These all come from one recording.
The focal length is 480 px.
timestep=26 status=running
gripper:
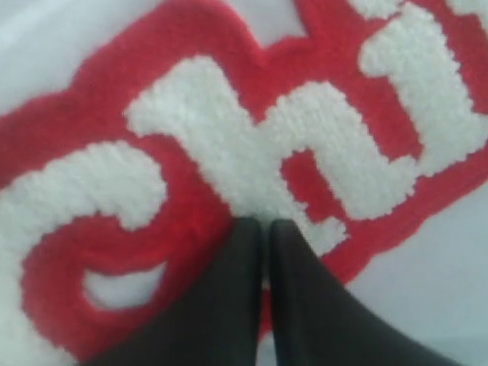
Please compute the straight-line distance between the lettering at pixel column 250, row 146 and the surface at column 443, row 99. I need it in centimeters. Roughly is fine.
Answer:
roughly 5 centimeters
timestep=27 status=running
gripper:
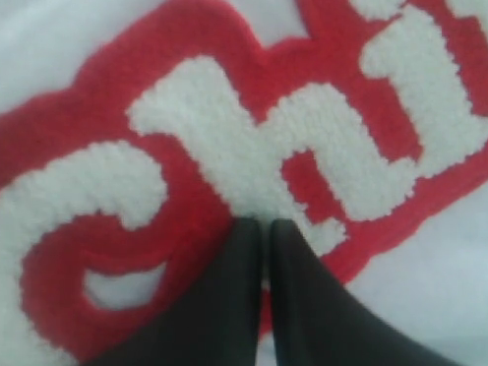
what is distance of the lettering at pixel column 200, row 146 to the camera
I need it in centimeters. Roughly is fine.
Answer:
Close to 11 centimeters.
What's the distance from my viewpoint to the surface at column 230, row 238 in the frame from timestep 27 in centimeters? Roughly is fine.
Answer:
About 11 centimeters from the camera.
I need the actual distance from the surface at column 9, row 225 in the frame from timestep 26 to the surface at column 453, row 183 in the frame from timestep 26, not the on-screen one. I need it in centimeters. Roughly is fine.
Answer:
Best guess: 11 centimeters.
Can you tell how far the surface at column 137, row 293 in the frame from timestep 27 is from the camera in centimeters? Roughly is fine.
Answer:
Estimated at 12 centimeters.
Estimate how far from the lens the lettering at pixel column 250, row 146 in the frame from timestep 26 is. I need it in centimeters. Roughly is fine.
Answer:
Roughly 11 centimeters.
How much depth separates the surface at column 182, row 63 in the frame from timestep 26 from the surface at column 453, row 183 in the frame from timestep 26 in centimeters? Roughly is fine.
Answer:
The gap is 3 centimeters.
